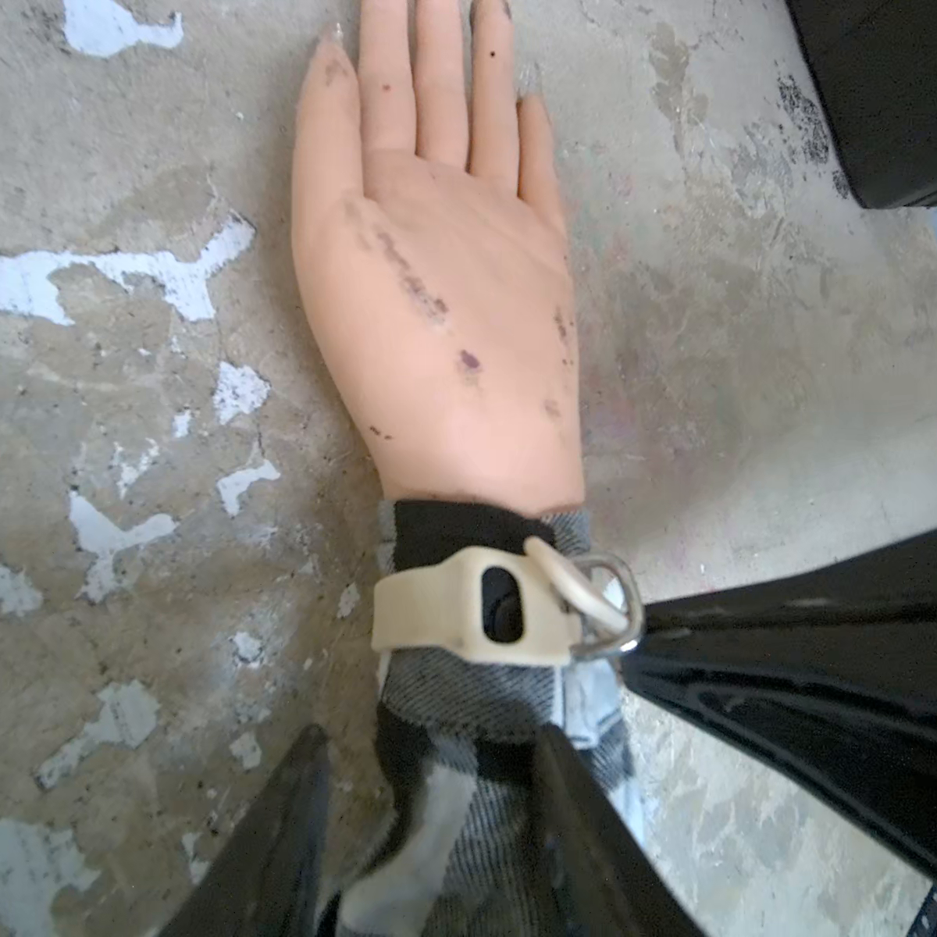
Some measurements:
### Please tell me how long the cream strap is.
A) 0.013 meters B) 0.027 meters C) 0.116 meters D) 0.056 meters
D) 0.056 meters

### distance from camera to the cream strap?
A) 0.058 meters B) 0.018 meters C) 0.032 meters D) 0.106 meters
D) 0.106 meters

